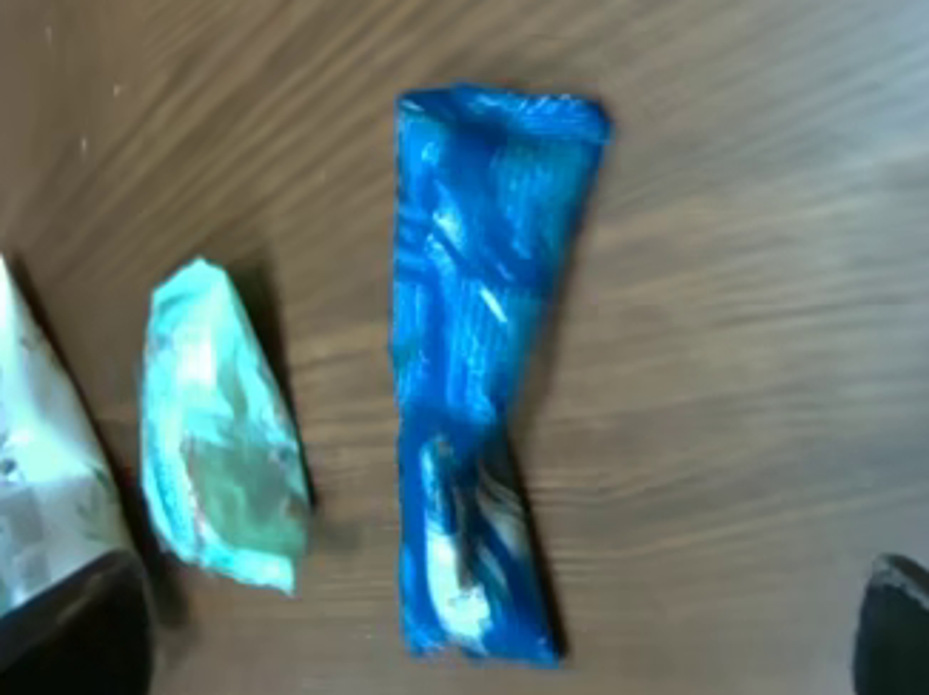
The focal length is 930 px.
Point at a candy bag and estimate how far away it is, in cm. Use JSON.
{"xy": [497, 146], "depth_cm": 26.4}
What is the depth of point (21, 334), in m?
0.45
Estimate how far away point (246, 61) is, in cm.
34.6
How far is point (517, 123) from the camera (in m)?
0.27
